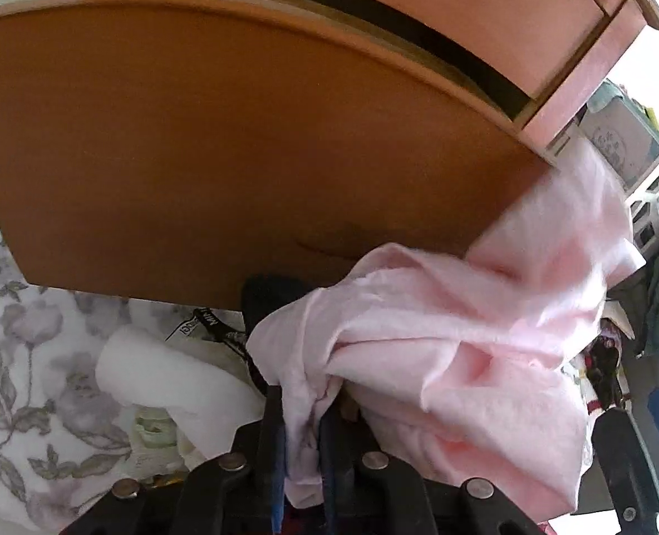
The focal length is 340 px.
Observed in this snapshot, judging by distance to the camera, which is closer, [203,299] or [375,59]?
[375,59]

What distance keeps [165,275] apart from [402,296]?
104 millimetres

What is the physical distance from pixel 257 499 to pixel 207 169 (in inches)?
3.74

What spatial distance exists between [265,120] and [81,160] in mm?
62

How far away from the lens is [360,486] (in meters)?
0.066

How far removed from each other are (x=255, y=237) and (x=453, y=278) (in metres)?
0.076

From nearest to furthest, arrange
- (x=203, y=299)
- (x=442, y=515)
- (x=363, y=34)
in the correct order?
(x=442, y=515)
(x=203, y=299)
(x=363, y=34)

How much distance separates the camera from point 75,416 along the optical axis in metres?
0.191

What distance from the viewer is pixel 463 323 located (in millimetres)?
101

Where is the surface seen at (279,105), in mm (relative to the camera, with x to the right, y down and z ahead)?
(-13, -45, 87)

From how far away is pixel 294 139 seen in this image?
3.83 inches

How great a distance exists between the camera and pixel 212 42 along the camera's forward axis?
0.224ft

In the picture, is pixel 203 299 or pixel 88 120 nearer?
pixel 88 120

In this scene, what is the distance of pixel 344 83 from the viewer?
8.3 centimetres

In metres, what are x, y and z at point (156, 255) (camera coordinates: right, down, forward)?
(-0.073, -0.007, 0.131)

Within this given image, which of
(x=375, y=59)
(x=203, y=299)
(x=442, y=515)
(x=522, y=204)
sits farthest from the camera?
(x=203, y=299)

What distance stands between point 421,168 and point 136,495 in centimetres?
12.4

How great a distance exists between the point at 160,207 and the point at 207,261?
3.6cm

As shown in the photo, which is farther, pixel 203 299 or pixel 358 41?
pixel 203 299

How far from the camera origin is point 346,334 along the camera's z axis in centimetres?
10.0

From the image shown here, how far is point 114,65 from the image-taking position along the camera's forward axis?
6.5 centimetres

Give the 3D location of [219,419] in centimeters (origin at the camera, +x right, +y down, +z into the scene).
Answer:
(-4.2, 5.8, 11.8)

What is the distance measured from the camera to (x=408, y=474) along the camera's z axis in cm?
6.5
